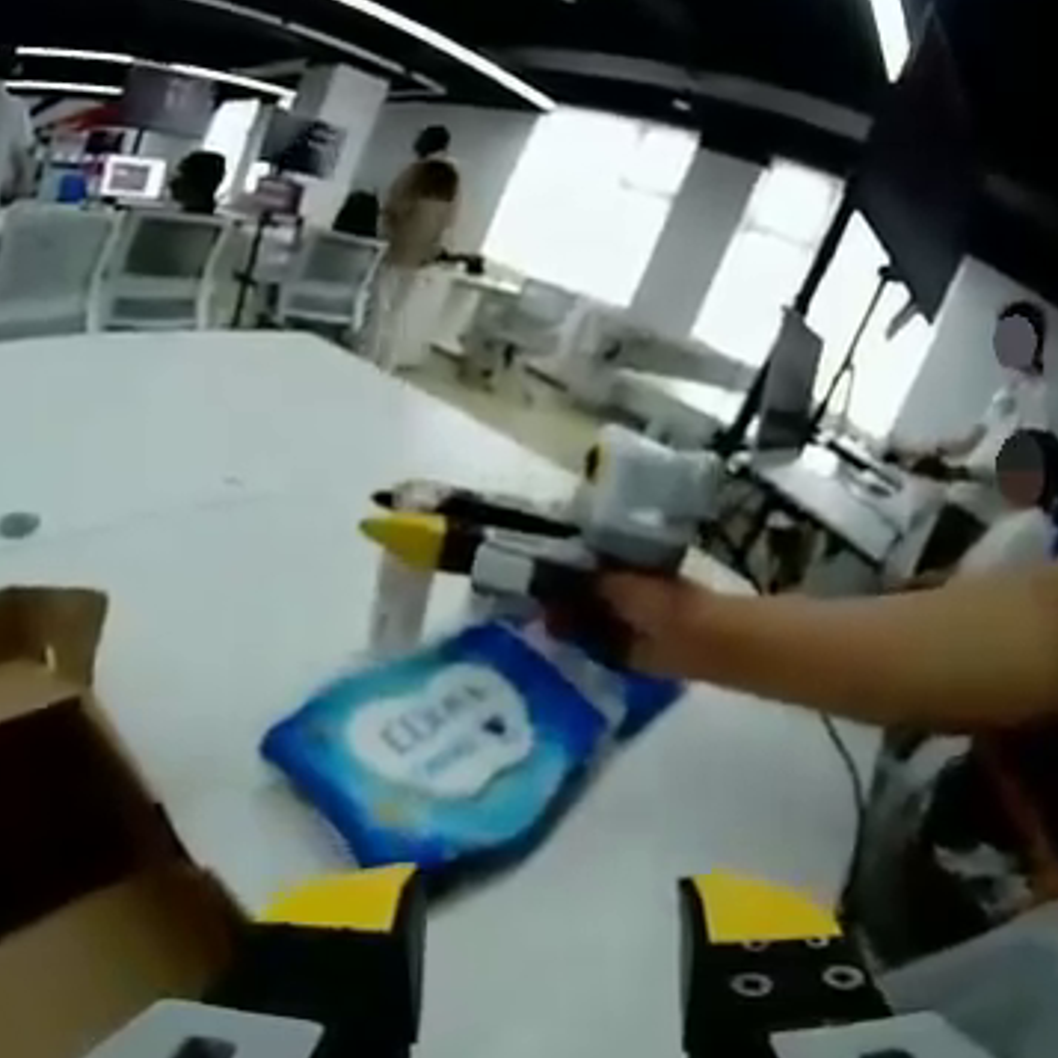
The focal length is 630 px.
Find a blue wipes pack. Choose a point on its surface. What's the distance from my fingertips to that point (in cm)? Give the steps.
Where the fingertips would meet: at (537, 820), depth ≈ 12.4 cm
Blue wipes pack: at (440, 757), depth ≈ 30.5 cm
Forward = object depth − fingertip depth = 30.5 − 12.4 = 18.1 cm
Right of the fingertips ≈ -5.3 cm
Down from the fingertips ≈ 3.9 cm
Straight-line distance = √(forward² + right² + down²) = √(18.1² + (-5.3)² + 3.9²) = 19.3 cm
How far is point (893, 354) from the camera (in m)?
3.525
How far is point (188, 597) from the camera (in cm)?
38.1
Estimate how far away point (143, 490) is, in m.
0.465
